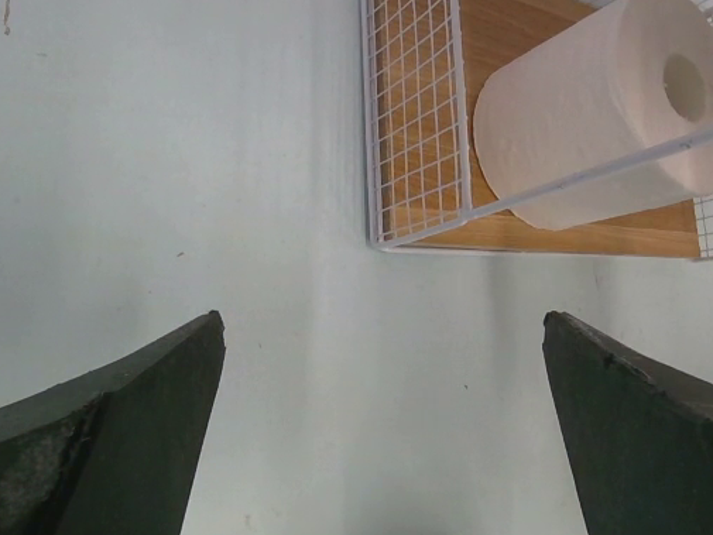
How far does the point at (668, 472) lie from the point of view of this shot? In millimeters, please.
Approximately 82 mm.
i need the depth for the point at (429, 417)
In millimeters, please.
307 mm from the camera.
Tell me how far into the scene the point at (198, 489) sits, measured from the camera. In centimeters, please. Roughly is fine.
Somewhere near 25 cm.
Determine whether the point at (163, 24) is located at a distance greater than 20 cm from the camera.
Yes
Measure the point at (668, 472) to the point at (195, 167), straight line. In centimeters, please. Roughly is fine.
It's about 23 cm.
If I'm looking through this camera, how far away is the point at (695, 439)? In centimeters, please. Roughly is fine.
Approximately 7 cm.
